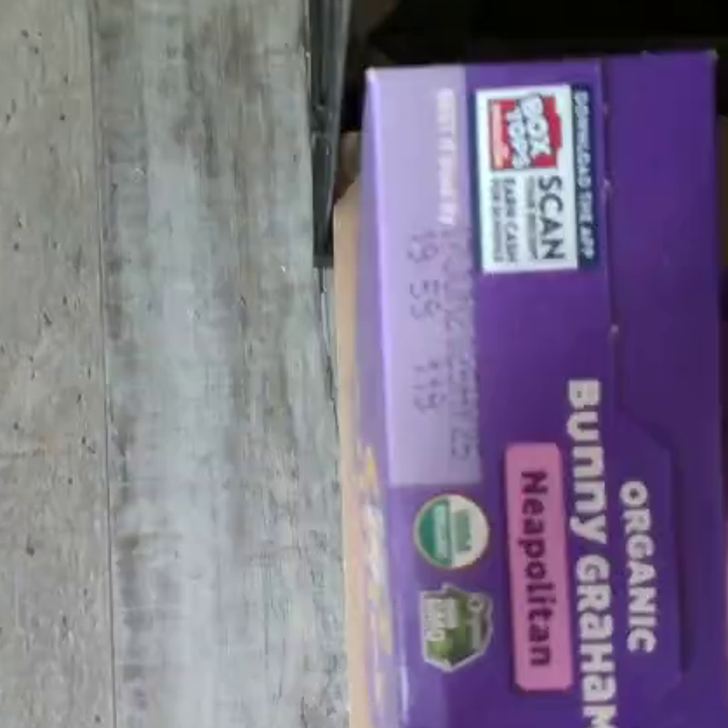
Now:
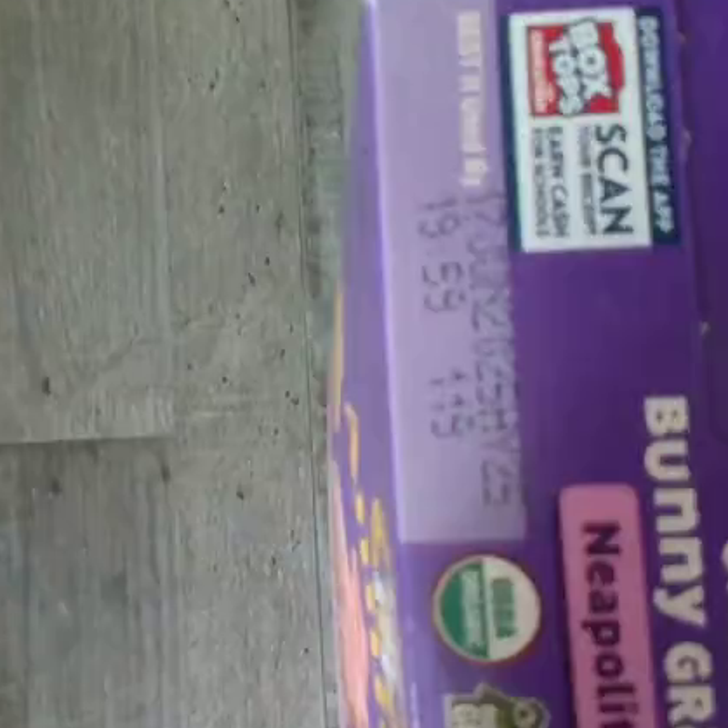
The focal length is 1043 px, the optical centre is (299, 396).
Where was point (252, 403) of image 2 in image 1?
[45, 451]
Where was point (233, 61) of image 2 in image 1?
[31, 93]
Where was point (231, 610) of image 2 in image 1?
[17, 676]
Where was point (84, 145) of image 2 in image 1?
out of view
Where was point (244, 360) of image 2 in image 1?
[37, 405]
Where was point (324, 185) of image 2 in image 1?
[125, 222]
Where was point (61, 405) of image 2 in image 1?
out of view
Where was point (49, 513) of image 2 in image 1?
out of view
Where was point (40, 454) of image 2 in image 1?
out of view
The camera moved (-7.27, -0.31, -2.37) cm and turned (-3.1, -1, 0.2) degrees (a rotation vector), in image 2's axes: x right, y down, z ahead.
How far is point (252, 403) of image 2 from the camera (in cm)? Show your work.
Match in image 1: (45, 451)
Lens distortion: small
Without the rotation = (45, 451) rotated by (3.1, 1, -0.2) degrees = (65, 395)
Parallax in x = 65 - 252 = -187 px
Pixels from centre = 65 - 299 = -234 px
Depth = (focal length * move right - pixels from centre * move ahead) / parallax = (1043 * (-7.27) - (-234) * (-2.37)) / (-187) = (-7582.61 - 554.58) / (-187) = -8137.19 / (-187) = 43.5 cm
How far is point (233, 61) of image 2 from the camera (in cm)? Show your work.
Match in image 1: (31, 93)
Lens distortion: small
Without the rotation = (31, 93) rotated by (3.1, 1, -0.2) degrees = (45, 33)
Parallax in x = 45 - 233 = -188 px
Pixels from centre = 45 - 299 = -254 px
Depth = (focal length * move right - pixels from centre * move ahead) / parallax = (1043 * (-7.27) - (-254) * (-2.37)) / (-188) = (-7582.61 - 601.98) / (-188) = -8184.59 / (-188) = 43.5 cm
